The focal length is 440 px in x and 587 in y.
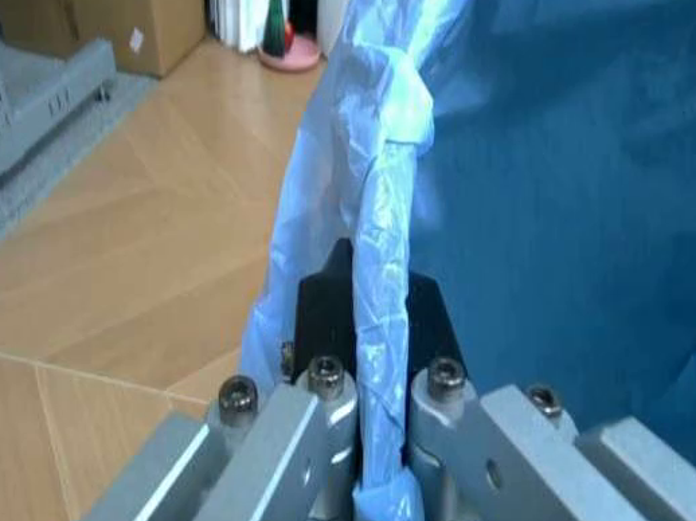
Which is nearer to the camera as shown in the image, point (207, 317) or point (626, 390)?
point (626, 390)

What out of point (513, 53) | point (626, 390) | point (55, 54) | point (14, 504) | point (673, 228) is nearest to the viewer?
point (513, 53)

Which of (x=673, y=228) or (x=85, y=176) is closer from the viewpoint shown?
(x=673, y=228)

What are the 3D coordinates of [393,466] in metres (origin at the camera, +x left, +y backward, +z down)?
(-0.009, -0.092, 0.033)

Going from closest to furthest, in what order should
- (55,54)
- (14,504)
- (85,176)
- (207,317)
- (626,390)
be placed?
(626,390) → (14,504) → (207,317) → (85,176) → (55,54)

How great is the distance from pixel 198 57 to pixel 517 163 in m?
1.442

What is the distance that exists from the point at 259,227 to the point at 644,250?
746 millimetres

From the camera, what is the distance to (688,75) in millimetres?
160

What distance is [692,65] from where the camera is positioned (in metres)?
0.157

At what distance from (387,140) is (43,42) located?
157.7 cm

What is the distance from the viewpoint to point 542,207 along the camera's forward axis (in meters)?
0.196

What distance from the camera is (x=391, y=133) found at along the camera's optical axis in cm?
9.7

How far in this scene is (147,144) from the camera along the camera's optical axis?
40.58 inches

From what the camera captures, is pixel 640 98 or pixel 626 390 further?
pixel 626 390

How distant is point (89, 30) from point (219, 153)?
58.0 cm

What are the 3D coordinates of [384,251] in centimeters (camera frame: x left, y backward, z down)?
(-0.8, -9.3, -0.1)

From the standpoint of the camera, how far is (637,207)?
189 mm

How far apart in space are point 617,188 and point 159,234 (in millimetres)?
797

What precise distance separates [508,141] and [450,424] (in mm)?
123

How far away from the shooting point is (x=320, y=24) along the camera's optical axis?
151.4 centimetres

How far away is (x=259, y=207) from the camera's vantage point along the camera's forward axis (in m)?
0.918

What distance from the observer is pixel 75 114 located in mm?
1078

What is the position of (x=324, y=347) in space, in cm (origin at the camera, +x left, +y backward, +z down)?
(0.6, -10.4, 1.6)
